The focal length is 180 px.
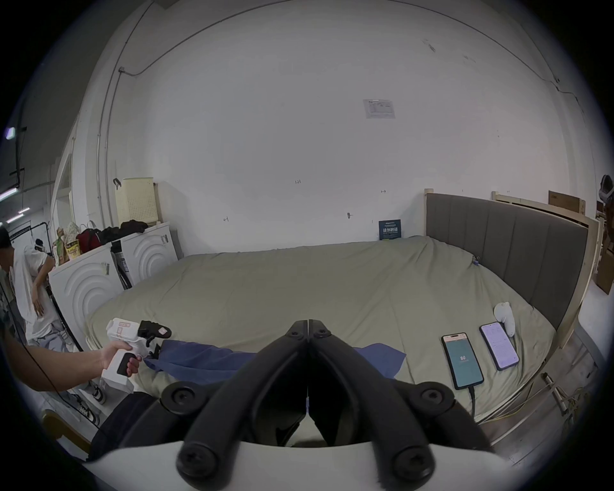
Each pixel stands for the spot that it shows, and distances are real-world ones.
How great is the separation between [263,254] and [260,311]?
2.169ft

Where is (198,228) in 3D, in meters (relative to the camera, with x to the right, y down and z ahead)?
(-1.008, -0.158, 1.484)

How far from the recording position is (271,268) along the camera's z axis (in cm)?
97.9

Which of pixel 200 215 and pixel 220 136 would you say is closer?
pixel 220 136

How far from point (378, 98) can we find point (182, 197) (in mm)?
1873

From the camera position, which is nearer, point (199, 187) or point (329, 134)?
point (329, 134)

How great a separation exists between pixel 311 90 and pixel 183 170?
1306 mm

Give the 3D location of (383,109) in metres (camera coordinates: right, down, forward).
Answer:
(0.573, -1.017, 1.026)

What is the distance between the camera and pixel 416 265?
73.3 centimetres

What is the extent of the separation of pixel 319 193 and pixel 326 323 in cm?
97.9

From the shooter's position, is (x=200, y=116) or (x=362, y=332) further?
(x=200, y=116)

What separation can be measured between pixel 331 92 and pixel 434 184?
41.41 inches

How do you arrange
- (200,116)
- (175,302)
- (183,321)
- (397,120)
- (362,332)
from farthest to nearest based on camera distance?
(200,116), (397,120), (175,302), (183,321), (362,332)

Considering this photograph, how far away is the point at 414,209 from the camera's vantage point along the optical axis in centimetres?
121.7

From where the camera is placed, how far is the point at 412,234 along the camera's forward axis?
127.2 cm

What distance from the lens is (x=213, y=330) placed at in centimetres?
50.8

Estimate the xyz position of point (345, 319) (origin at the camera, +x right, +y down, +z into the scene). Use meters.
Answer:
(0.118, 0.223, 0.515)

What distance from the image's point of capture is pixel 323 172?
48.43 inches

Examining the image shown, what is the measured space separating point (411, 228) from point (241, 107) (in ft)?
5.445

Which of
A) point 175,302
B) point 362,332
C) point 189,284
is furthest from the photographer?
point 189,284

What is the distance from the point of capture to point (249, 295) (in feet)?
2.330

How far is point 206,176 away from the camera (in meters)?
1.330

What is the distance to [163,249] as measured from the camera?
1.297m
